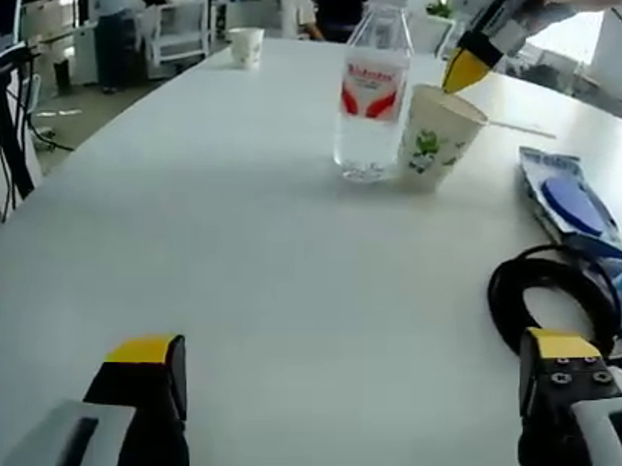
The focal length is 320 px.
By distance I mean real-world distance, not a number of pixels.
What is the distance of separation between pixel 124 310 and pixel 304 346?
11.2cm

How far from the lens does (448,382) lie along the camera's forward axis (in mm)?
151

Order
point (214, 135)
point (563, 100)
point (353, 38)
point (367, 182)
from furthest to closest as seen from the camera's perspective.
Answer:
1. point (563, 100)
2. point (214, 135)
3. point (367, 182)
4. point (353, 38)

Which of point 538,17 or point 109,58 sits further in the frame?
point 109,58

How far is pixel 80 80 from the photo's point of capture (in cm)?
275.5

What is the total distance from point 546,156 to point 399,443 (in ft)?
1.316

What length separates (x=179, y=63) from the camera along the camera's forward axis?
233.3 cm

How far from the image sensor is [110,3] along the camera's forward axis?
2.067m

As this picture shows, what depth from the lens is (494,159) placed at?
0.356 metres

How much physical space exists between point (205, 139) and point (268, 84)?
0.228 metres

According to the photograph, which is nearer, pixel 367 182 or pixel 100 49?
pixel 367 182

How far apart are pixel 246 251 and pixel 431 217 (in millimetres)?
153

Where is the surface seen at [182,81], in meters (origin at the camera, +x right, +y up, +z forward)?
(-0.245, 0.272, 0.520)

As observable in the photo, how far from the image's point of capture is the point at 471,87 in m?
0.640

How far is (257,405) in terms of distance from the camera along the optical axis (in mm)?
142

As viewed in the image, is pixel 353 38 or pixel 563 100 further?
pixel 563 100

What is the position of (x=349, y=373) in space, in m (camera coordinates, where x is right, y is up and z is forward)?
(0.019, -0.074, 0.158)

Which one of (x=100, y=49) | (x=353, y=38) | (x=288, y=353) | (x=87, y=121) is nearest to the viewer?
(x=288, y=353)

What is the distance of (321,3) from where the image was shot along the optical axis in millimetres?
2131

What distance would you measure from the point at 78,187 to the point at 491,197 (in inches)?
16.41

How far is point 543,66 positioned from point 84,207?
2.970m

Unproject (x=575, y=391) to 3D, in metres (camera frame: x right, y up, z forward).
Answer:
(0.069, -0.046, 0.057)

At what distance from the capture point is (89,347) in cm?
14.9
